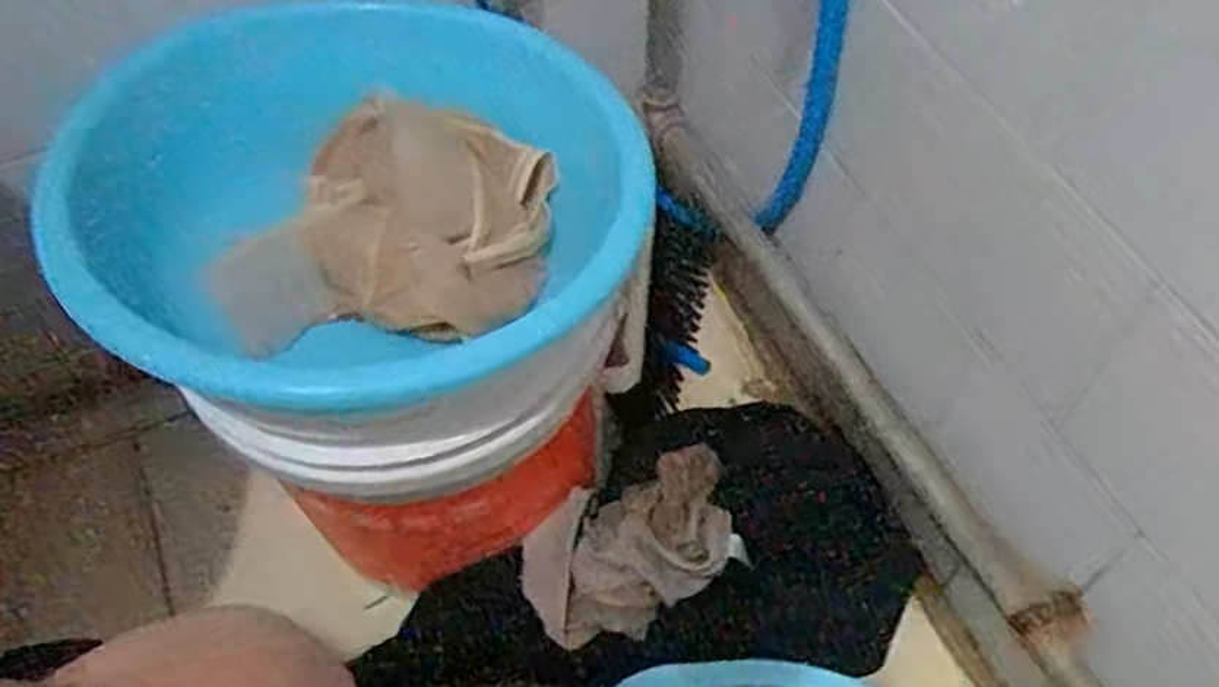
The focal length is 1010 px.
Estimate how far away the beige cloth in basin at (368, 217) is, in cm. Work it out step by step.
Edges: (203, 271), (546, 271)
Physical span ≈ 22.3 cm
Apparent span = 546 − 203 = 343 px
Distance from the camera = focal length × physical span / apparent span = 1010 × 22.3 / 343 = 65.7 cm
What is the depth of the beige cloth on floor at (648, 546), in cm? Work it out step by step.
Edges: (529, 601), (729, 512)
Physical span ≈ 17.6 cm
Apparent span = √((729 − 529)² + (601 − 512)²) = 219 px
Distance from the camera = focal length × physical span / apparent span = 1010 × 17.6 / 219 = 81.2 cm
